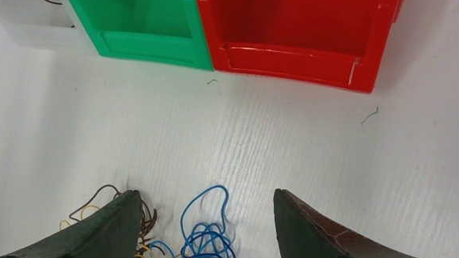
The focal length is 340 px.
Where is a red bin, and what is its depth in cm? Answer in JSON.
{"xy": [297, 20], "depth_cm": 27.4}
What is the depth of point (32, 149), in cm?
41.6
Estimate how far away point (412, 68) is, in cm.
24.4
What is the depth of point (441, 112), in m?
0.238
